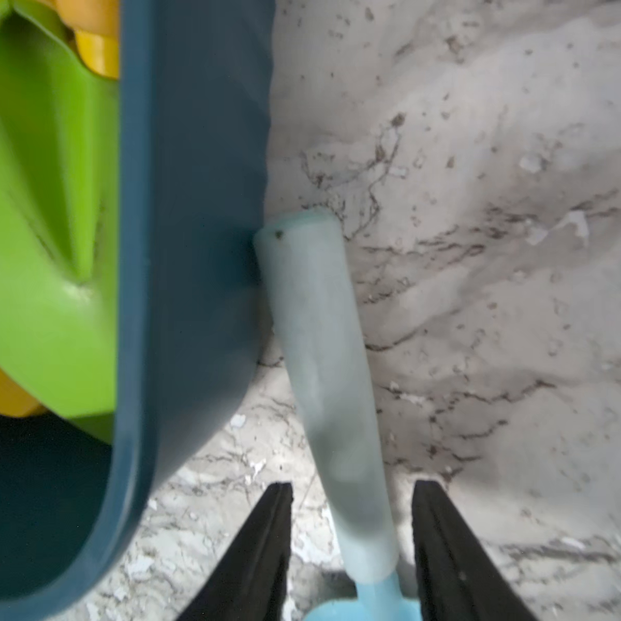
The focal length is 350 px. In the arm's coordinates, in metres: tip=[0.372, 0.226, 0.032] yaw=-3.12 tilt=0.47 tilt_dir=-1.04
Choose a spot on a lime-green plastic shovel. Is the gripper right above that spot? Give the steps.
Lime-green plastic shovel: at (8, 205)
Going straight down, the gripper lands at: (350, 494)
Gap right in the picture: about -0.071 m
Gap up in the picture: about 0.073 m
Picture right, in the arm's axes = (cos(yaw), sin(yaw)) = (cos(-3.12), sin(-3.12)) = (-1.000, -0.022)
Picture up, in the arm's axes = (-sin(yaw), cos(yaw)) = (0.022, -1.000)
Move = gap right * picture right + gap up * picture up = -0.071 * (-1.000, -0.022) + 0.073 * (0.022, -1.000) = (0.073, -0.071) m
Goal = tip + move = (0.372, 0.226) + (0.073, -0.071) = (0.445, 0.155) m
Length of the move = sqrt(0.073^2 + (-0.071)^2) = 0.102 m
Lined up (within 0.02 m)? 0.102 >= 0.02, so no
